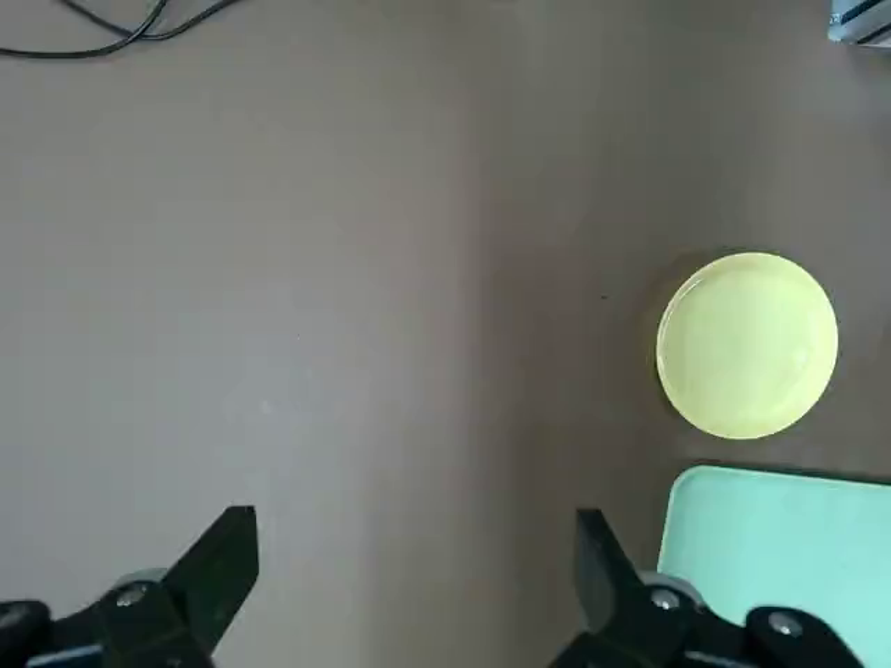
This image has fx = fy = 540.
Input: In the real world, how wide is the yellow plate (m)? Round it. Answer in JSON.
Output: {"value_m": 0.18}
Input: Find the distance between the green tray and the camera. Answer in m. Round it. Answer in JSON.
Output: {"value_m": 0.56}
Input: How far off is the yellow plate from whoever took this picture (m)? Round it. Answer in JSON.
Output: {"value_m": 0.54}
